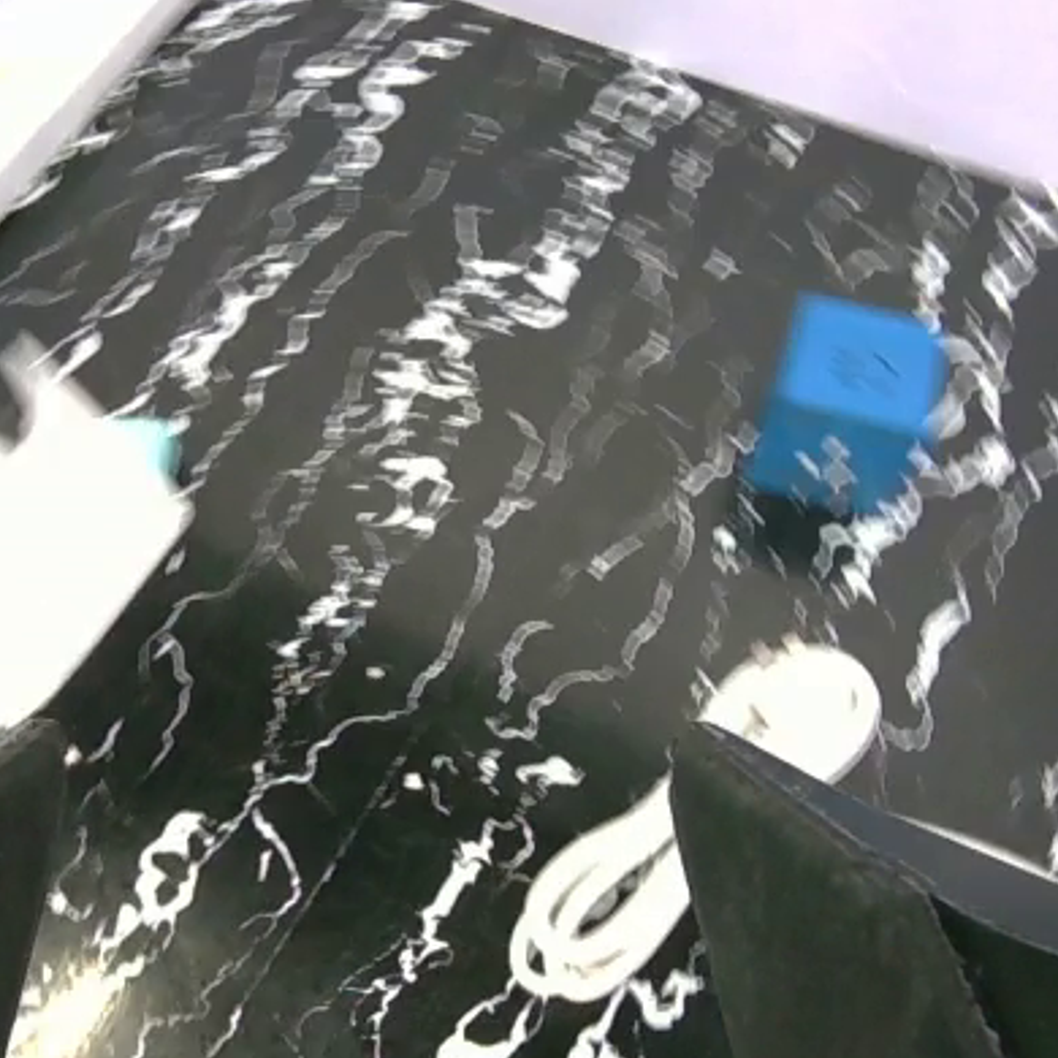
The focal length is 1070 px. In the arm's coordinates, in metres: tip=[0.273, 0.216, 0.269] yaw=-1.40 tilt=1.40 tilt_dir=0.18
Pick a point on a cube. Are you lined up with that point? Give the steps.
Cube: at (855, 397)
Going straight down, the gripper lands at: (409, 1039)
Gap right in the image ≈ 0.184 m
Gap up in the image ≈ 0.223 m
Image right, in the arm's axes = (cos(yaw), sin(yaw)) = (cos(-1.40), sin(-1.40)) = (0.170, -0.985)
Image up, in the arm's axes = (-sin(yaw), cos(yaw)) = (0.985, 0.170)
Move = gap right · image right + gap up · image up = 0.184 · (0.170, -0.985) + 0.223 · (0.985, 0.170) = (0.251, -0.143) m
Goal = tip + move = (0.273, 0.216) + (0.251, -0.143) = (0.524, 0.073) m
Length of the move = √(0.251² + (-0.143)²) = 0.289 m
Lined up (within 0.02 m)? 0.289 ≥ 0.02, so no
